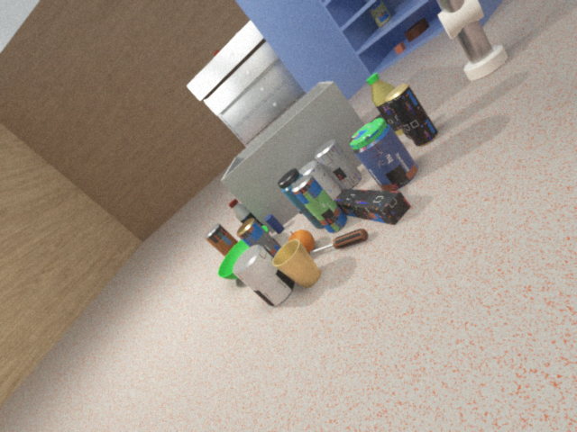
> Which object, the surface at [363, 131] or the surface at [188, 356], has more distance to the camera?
surface at [188, 356]
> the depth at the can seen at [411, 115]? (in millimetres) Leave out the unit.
646
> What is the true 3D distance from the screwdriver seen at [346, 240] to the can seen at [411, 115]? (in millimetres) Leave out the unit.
306
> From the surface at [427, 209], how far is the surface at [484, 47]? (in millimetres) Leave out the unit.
477
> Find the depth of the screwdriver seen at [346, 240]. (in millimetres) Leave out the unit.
575
